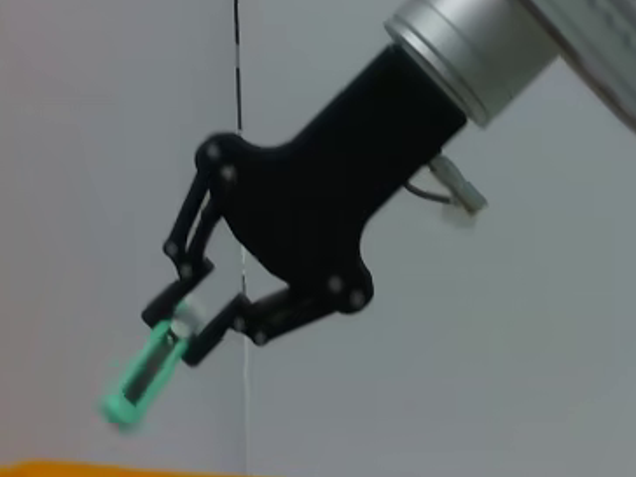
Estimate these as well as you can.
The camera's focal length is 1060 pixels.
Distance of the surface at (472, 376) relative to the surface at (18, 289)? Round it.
14 inches
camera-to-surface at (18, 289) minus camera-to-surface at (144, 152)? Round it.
-5 inches
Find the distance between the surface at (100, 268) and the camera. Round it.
29 inches
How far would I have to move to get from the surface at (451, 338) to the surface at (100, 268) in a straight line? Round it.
11 inches
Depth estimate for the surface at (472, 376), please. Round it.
33 inches
